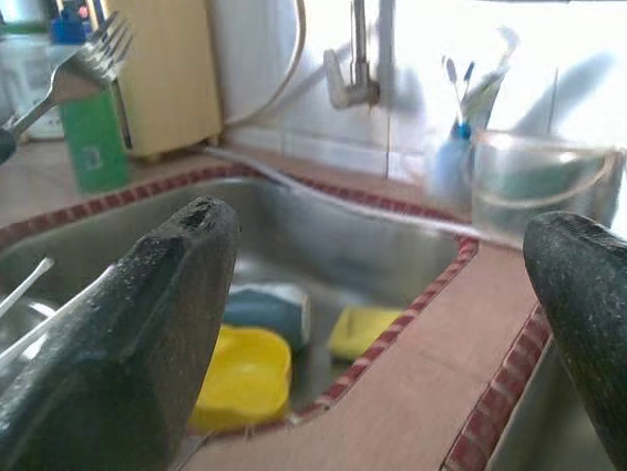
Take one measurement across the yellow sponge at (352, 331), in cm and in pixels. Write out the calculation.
True size ≈ 7.3 cm
Edges: (332, 353), (375, 308)
Size in the image = √((375 − 332)² + (353 − 308)²) = 62 px
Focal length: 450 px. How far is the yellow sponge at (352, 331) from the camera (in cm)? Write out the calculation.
Depth = focal length × true size / size in the image = 450 × 7.3 / 62 = 53.0 cm
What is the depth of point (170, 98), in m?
0.632
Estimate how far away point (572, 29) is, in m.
0.411
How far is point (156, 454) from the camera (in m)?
0.064
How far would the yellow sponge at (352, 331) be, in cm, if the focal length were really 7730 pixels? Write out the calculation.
Depth = focal length × true size / size in the image = 7730 × 7.3 / 62 = 910.1 cm
